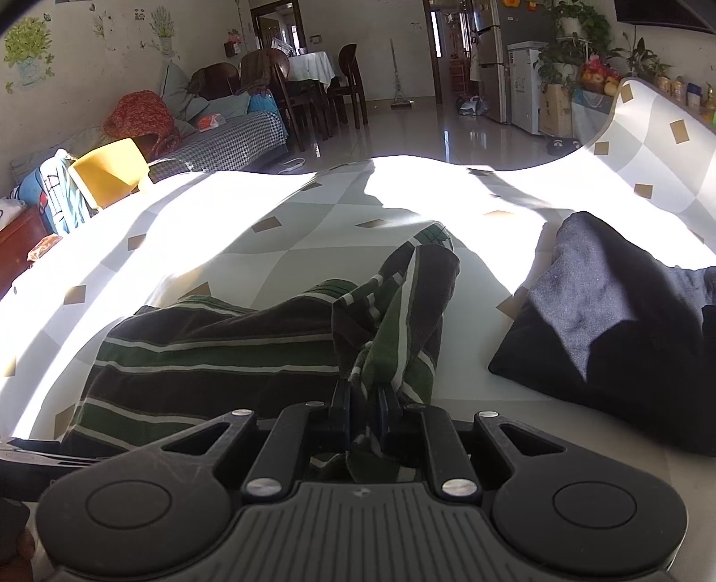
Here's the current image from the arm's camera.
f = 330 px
Prompt: Need to know the nearer one: the yellow chair @ (112, 166) or the tablecloth @ (313, 251). Answer in a sentence.
Response: That's the tablecloth.

Prompt: Need to know the nearer one: the point at (242, 70) or the folded dark navy garment @ (604, 314). Answer in a sentence.
Response: That's the folded dark navy garment @ (604, 314).

Prompt: Need to know the nearer one: the point at (478, 83) or the point at (504, 312). Answer in a sentence.
Response: That's the point at (504, 312).

Prompt: Need to know the nearer one: the point at (597, 318) or the point at (551, 150). Answer in a sentence.
Response: That's the point at (597, 318).

Prompt: Need to know the nearer one: the point at (227, 46) or the point at (170, 69). Answer in a sentence.
Response: That's the point at (170, 69).

Prompt: Compute the norm of the vector from the folded dark navy garment @ (604, 314) to the tablecloth @ (313, 251). Tell me briefly.
Response: Estimated: 303 mm.

